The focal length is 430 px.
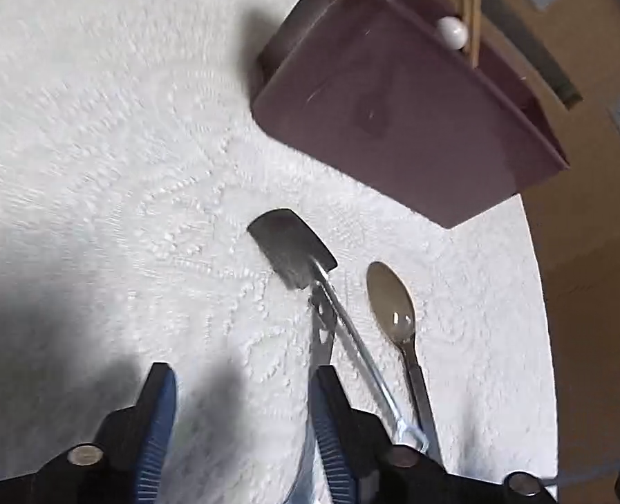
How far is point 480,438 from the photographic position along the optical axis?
0.243 metres

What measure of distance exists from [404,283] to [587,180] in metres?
0.521

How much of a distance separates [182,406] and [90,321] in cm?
4.5

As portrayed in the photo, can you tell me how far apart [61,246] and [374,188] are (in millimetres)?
187

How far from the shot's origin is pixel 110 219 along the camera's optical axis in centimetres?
15.3

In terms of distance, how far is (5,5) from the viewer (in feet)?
0.502

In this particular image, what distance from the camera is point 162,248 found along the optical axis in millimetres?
162

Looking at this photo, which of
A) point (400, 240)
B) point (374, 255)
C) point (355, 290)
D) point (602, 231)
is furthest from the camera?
point (602, 231)

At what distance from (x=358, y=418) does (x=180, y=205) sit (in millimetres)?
120

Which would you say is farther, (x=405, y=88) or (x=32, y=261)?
(x=405, y=88)

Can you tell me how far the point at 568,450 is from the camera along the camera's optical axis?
0.657 meters

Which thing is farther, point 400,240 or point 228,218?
point 400,240

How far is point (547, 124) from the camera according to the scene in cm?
25.9

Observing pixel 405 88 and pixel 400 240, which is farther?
pixel 400 240

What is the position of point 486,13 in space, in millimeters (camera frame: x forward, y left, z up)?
(366, -194, 244)

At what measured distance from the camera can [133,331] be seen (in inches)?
5.61

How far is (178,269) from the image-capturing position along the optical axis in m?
0.163

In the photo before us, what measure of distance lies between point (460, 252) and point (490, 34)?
256mm

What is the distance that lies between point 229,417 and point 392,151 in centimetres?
16.4

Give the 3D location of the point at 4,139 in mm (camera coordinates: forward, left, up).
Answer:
(135, 121, 47)

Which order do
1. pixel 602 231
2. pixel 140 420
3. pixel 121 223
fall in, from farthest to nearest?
1. pixel 602 231
2. pixel 121 223
3. pixel 140 420

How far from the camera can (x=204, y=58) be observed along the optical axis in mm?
222

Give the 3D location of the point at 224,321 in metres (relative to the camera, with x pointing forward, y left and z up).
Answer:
(0.167, 0.034, -0.028)
